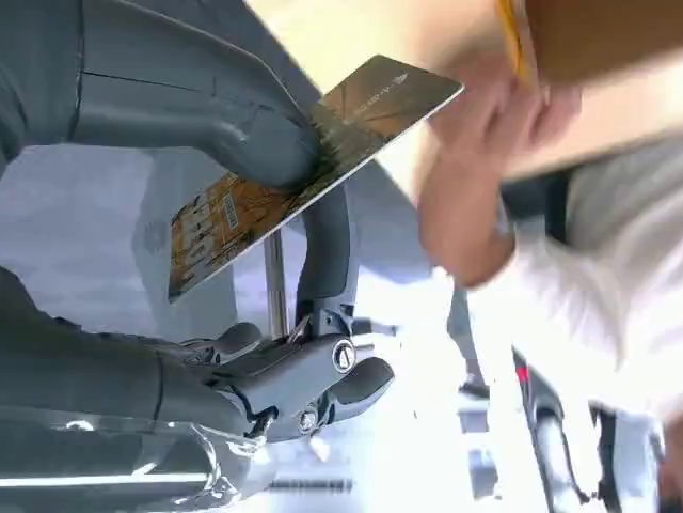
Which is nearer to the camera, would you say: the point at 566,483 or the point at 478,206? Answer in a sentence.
Between the point at 478,206 and the point at 566,483, the nearer to the camera turns out to be the point at 478,206.

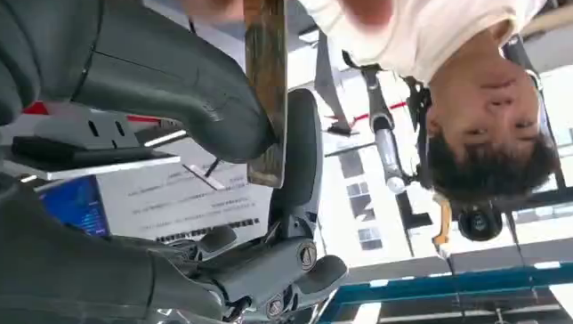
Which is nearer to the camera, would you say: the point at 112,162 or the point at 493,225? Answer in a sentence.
Between the point at 493,225 and the point at 112,162, the nearer to the camera turns out to be the point at 112,162.

